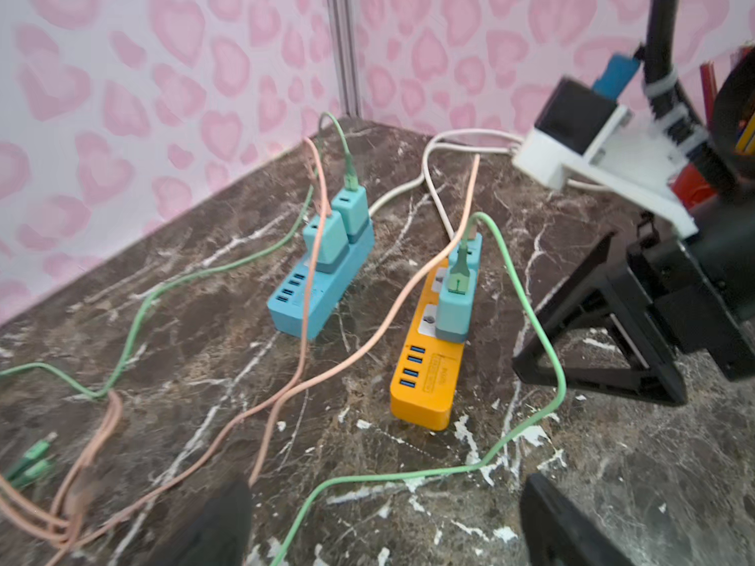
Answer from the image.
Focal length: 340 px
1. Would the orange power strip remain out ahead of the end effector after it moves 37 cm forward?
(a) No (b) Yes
(a) No
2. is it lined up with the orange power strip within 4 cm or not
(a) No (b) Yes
(a) No
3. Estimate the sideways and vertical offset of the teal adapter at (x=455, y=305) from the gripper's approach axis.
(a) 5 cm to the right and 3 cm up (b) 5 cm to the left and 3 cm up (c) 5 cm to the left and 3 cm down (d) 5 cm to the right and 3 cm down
(d) 5 cm to the right and 3 cm down
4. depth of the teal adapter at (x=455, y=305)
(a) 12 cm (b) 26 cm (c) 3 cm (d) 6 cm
(b) 26 cm
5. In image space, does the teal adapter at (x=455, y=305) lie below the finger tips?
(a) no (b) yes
(a) no
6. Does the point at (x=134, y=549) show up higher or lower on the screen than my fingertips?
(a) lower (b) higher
(a) lower
